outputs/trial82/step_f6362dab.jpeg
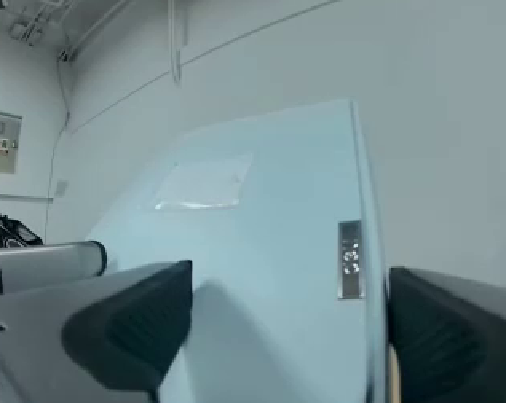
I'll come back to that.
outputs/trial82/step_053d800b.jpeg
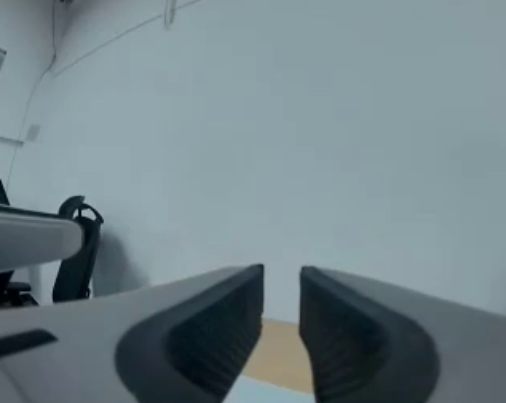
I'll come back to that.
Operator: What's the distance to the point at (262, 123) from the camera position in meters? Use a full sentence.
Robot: The point at (262, 123) has a depth from the camera of 0.82 m.
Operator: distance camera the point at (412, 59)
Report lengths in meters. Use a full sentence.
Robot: The estimated depth of the point at (412, 59) from the camera is 0.58 m.
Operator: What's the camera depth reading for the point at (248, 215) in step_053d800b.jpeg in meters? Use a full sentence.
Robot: The z-distance from the camera to the point at (248, 215) in step_053d800b.jpeg is 0.84 m.
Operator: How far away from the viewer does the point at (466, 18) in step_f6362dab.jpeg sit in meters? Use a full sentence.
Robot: The point at (466, 18) in step_f6362dab.jpeg sits 0.56 m from the camera.
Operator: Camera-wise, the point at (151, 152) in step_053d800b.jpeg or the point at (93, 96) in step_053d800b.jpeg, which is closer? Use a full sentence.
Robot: From the camera's viewpoint, the closer of the point at (151, 152) in step_053d800b.jpeg and the point at (93, 96) in step_053d800b.jpeg is the point at (151, 152) in step_053d800b.jpeg.
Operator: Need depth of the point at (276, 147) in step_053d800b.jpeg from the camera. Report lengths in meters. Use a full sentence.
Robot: Seen from the camera, the point at (276, 147) in step_053d800b.jpeg lies at a depth of 0.79 m.
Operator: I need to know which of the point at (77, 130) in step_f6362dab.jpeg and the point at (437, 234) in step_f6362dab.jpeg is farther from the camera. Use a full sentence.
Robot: Of the pair the point at (77, 130) in step_f6362dab.jpeg and the point at (437, 234) in step_f6362dab.jpeg, the one farther out is the point at (77, 130) in step_f6362dab.jpeg.
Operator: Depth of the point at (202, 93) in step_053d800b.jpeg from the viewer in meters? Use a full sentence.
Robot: Relative to the camera, the point at (202, 93) in step_053d800b.jpeg sits at a depth of 0.95 m.
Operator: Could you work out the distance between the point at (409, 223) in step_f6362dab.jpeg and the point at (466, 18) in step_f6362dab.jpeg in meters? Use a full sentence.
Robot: Between the point at (409, 223) in step_f6362dab.jpeg and the point at (466, 18) in step_f6362dab.jpeg, the distance is 0.89 m.
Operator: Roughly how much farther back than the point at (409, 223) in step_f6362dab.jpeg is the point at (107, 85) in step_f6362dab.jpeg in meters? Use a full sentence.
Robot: The depth of the point at (107, 85) in step_f6362dab.jpeg minus the depth of the point at (409, 223) in step_f6362dab.jpeg comes out to 1.03 m.
